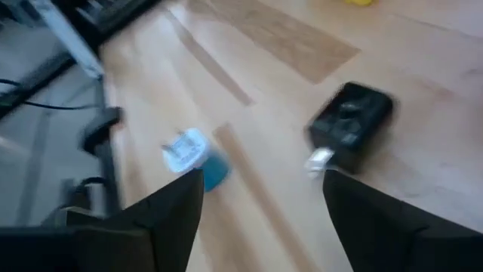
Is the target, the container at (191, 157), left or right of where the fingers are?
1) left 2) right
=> 1
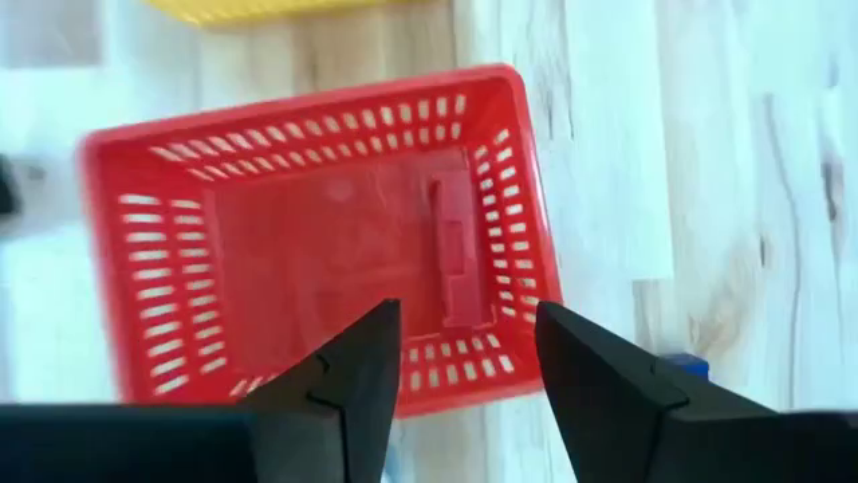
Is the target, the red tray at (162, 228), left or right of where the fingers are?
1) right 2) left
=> 2
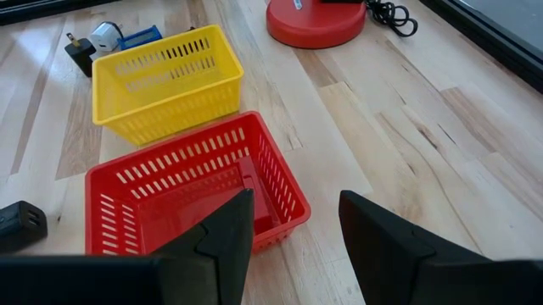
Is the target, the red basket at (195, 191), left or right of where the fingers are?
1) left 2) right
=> 1
